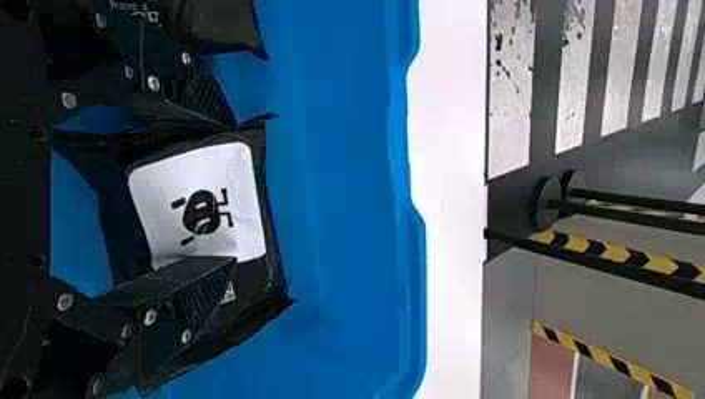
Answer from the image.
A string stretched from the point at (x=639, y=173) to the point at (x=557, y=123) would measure 1.97 metres.
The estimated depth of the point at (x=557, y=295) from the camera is 2.22 metres.
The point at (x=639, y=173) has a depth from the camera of 3.40 metres.
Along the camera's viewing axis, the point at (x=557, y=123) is 2.15 metres out.
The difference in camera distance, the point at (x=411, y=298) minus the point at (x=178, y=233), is 0.03 metres.
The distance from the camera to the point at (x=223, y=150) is 0.19 metres.
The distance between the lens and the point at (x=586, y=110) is 2.38 metres.
